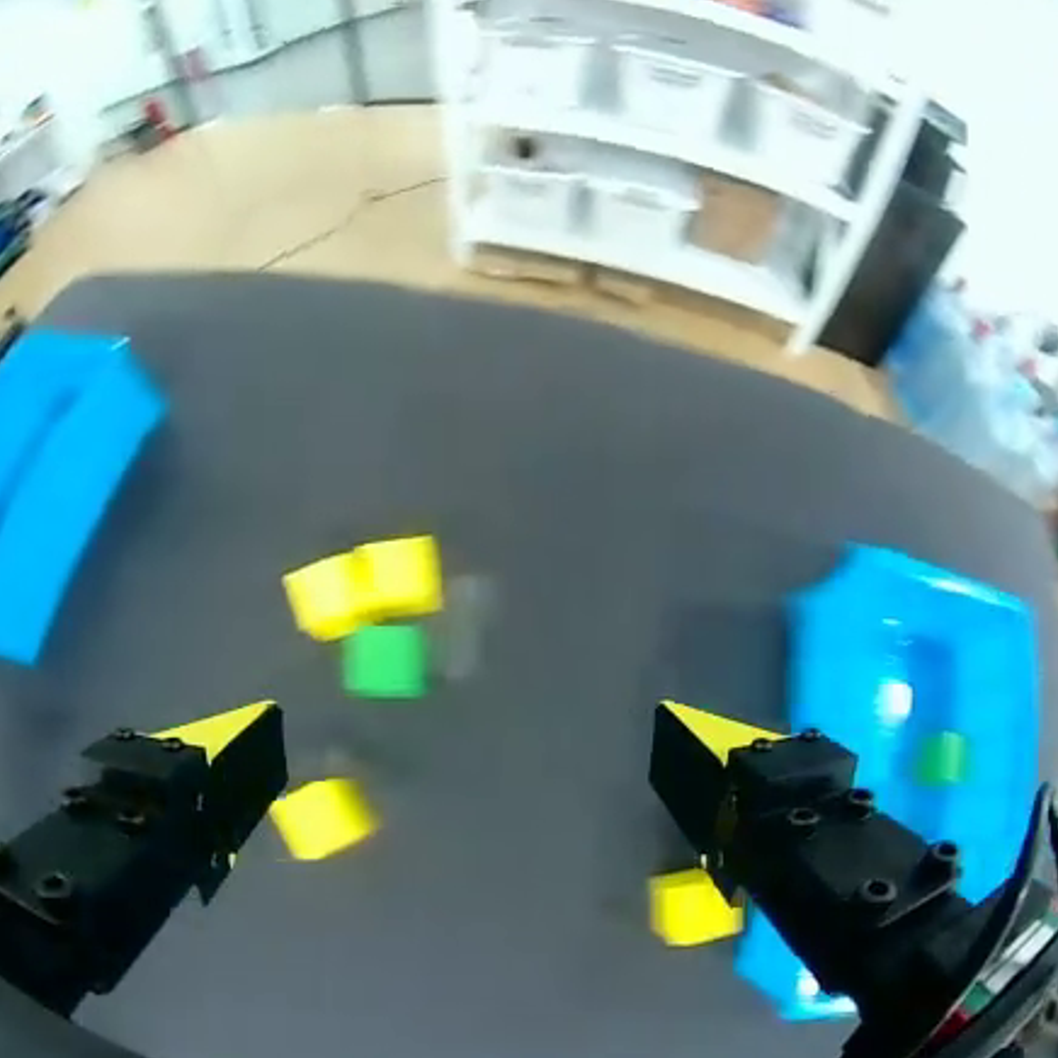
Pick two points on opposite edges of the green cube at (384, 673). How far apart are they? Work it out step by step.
Real size ≈ 3.4 cm
Endpoints: (384, 624), (384, 700)
Size in the image = 700 - 624 = 76 px
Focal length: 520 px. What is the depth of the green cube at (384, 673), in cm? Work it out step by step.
Distance from the camera = focal length · real size / size in the image = 520 · 3.4 / 76 = 23.3 cm
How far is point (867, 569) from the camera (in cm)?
19.6
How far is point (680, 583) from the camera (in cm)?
26.5
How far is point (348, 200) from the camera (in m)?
1.686
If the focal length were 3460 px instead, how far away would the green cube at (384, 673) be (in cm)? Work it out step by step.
Distance from the camera = focal length · real size / size in the image = 3460 · 3.4 / 76 = 154.8 cm
